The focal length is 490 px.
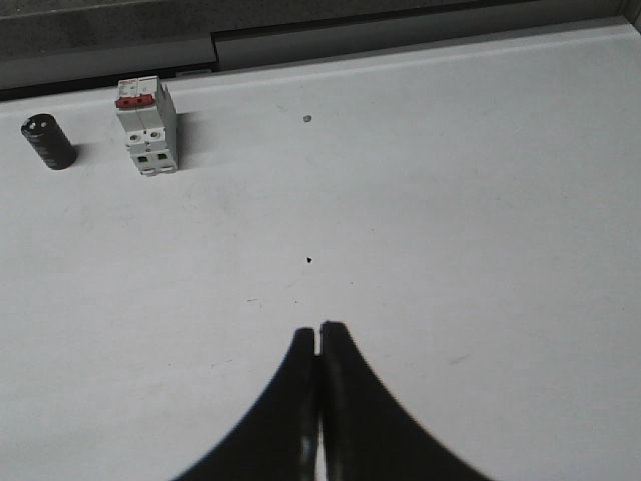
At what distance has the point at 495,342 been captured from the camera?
36.3 cm

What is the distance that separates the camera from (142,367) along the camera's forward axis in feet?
1.194

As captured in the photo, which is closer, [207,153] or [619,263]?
[619,263]

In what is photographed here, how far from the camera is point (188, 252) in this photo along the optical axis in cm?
42.0

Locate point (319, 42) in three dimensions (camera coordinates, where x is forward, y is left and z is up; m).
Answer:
(0.549, -0.003, 0.206)

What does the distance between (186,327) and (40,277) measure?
0.452ft

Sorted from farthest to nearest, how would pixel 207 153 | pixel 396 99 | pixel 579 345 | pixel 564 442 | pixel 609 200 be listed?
pixel 396 99 > pixel 207 153 > pixel 609 200 > pixel 579 345 > pixel 564 442

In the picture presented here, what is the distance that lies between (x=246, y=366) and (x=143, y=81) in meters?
0.268

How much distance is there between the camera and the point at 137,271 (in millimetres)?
412

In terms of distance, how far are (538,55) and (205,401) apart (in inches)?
19.18

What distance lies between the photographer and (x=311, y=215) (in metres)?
0.437

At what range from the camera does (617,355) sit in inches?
13.89

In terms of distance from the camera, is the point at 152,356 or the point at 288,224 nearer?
the point at 152,356

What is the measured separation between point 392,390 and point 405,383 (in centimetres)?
1.1

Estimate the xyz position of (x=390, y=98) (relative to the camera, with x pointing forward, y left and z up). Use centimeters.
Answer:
(51.8, -7.6, 13.6)

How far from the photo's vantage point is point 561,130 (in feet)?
1.575

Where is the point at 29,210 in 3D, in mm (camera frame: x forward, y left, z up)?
(453, 262, 16)

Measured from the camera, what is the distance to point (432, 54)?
55.4 cm

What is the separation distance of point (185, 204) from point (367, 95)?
222mm

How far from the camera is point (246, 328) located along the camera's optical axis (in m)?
0.378

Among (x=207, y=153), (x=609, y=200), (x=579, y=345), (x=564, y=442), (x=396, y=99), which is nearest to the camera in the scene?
(x=564, y=442)

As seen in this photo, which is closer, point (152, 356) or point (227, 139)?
point (152, 356)

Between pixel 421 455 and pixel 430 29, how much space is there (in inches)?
22.24
